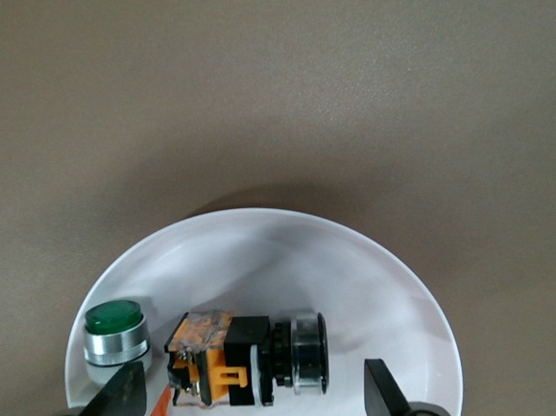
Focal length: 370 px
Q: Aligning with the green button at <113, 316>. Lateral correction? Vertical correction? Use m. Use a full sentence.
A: Aligning the claw with the green button at <113, 316> in the tool frame takes 0.062m left and 0.022m up.
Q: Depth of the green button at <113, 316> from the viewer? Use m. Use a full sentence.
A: From where the picture was taken, the green button at <113, 316> is about 0.162m away.
